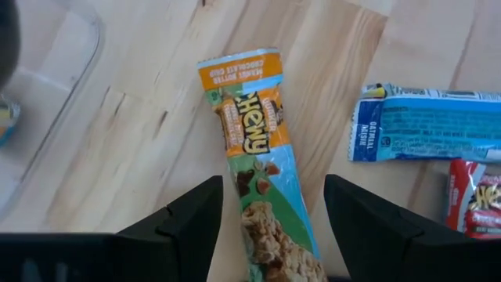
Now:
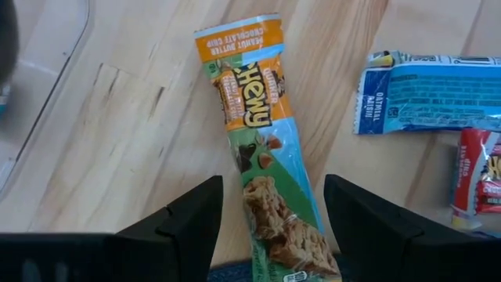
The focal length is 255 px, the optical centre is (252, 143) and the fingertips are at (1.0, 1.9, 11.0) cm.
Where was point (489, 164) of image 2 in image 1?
[477, 193]
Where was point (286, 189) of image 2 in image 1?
[282, 215]
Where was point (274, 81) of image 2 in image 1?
[273, 110]
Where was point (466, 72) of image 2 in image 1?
[453, 105]
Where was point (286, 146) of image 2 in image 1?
[284, 172]
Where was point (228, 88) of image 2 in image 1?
[229, 116]
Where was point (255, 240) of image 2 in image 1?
[252, 264]
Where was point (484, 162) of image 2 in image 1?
[471, 192]
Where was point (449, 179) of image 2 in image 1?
[440, 207]
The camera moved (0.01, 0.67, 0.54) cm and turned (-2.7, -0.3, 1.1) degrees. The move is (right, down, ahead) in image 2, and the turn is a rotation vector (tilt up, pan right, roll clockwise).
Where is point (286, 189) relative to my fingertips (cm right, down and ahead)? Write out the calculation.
Match in image 1: (282, 215)
Lens distortion: small, but the point shifts too little to triangulate reliably
Depth ~ 11.6 cm
Right of the camera = (x - centre x) * depth / focal length = (286 - 252) * 11.6 / 255 = 1.5 cm
Down from the camera = (y - centre y) * depth / focal length = (189 - 143) * 11.6 / 255 = 2.1 cm
From the fingertips = (right, down, depth) - fingertips = (1.5, 2.1, 11.6) - (1.0, 1.9, 11.0) = (0.5, 0.2, 0.6) cm
Would the fingertips close on that exact spot? maybe
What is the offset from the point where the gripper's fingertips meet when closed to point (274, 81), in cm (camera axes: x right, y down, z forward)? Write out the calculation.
Match in image 1: (273, 110)
Lens distortion: small
Corrected for the turn = (273, 110) rotated by (2.7, 0.3, -1.1) degrees = (274, 97)
Disparity in y = 97 - 81 = 16 px
Pixels from centre = 97 - 143 = -46 px
Depth = (focal length * move down - pixels from centre * move ahead) / disparity = (255 * 0.67 - (-46) * 0.54) / 16 = (170.85 - (-24.84)) / 16 = 195.69 / 16 = 12.2 cm
Right of the camera = (x - centre x) * depth / focal length = (274 - 252) * 12.2 / 255 = 1.1 cm
Down from the camera = (y - centre y) * depth / focal length = (81 - 143) * 12.2 / 255 = -3.0 cm
From the fingertips = (right, down, depth) - fingertips = (1.1, -3.0, 12.2) - (1.0, 1.9, 11.0) = (0.1, -4.9, 1.2) cm
Would the fingertips close on that exact spot? no
